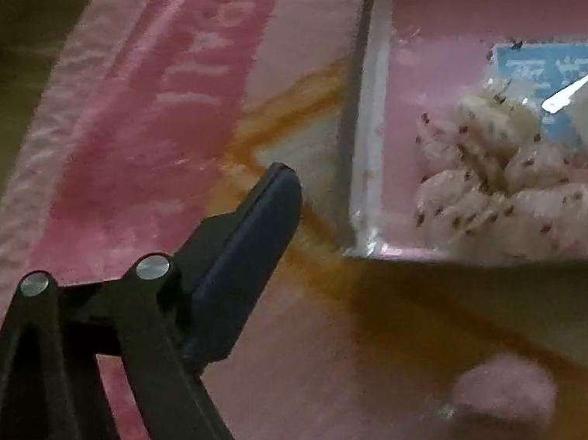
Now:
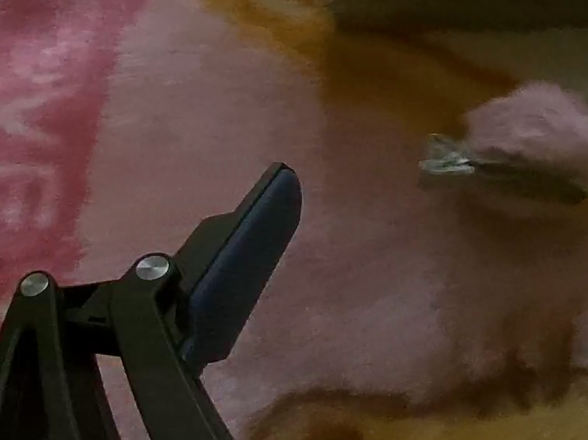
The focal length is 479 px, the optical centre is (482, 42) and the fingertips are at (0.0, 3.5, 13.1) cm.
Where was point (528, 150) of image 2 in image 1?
[495, 412]
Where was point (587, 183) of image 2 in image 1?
[539, 426]
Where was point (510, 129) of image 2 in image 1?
[484, 395]
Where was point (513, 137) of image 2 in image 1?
[485, 401]
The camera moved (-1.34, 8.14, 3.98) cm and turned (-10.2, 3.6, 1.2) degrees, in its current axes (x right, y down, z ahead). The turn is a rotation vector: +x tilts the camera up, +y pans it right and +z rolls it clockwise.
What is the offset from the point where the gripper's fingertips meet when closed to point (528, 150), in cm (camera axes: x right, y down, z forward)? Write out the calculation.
Match in image 1: (495, 412)
Lens distortion: too large to triangulate
Estimated depth: about 12.0 cm
Right of the camera = (x - centre x) * depth / focal length = (528 - 482) * 12.0 / 479 = 1.2 cm
Down from the camera = (y - centre y) * depth / focal length = (150 - 42) * 12.0 / 479 = 2.7 cm
Offset = (right, down, depth) - fingertips = (1.2, 2.7, 12.0) - (0.0, 3.5, 13.1) = (1.2, -0.8, -1.1) cm
If I closed now, would that point be between the fingertips? yes
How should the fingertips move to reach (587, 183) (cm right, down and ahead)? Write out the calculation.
Match in image 1: (539, 426)
Lens distortion: too large to triangulate
Estimated depth: about 12.3 cm
Right of the camera: about 2.8 cm
Down from the camera: about 3.8 cm
Offset = (right, down, depth) - fingertips = (2.8, 3.8, 12.3) - (0.0, 3.5, 13.1) = (2.8, 0.3, -0.8) cm
If I closed now, would that point be between the fingertips? maybe
